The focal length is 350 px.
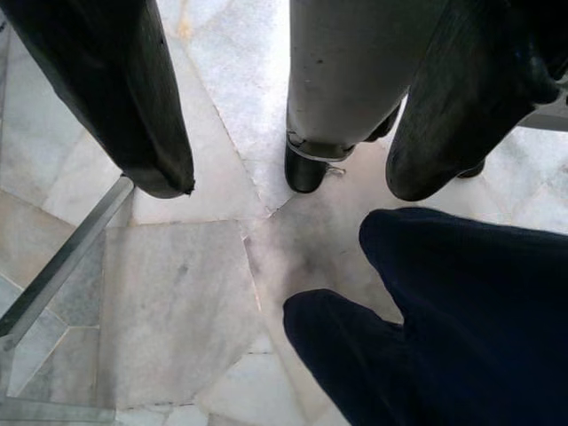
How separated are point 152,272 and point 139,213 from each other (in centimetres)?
10.2

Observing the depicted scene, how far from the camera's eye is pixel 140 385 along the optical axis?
591 millimetres

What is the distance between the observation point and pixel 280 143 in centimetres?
59.8

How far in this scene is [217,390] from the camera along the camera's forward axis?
0.597 meters

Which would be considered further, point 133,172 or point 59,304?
point 59,304

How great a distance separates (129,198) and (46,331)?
0.850 ft

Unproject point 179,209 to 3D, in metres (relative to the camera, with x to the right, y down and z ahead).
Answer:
(-0.175, -0.018, 0.596)

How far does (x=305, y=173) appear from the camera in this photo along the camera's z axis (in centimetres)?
53.7

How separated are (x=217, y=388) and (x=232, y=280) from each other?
18.4cm

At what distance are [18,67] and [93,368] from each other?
0.523 m

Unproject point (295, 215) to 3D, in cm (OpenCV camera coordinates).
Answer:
(1.9, -0.7, 59.9)

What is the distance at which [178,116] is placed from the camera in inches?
3.43

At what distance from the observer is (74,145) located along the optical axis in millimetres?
592

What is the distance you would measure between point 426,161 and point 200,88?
0.576 m

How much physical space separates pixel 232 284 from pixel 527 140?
561 mm

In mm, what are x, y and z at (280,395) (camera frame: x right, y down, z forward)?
(-5, 297, 597)

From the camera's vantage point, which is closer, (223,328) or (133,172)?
(133,172)

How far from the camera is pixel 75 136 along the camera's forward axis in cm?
59.2

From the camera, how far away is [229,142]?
23.44 inches

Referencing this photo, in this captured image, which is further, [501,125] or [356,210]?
[356,210]

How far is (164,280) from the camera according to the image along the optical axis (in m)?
0.596
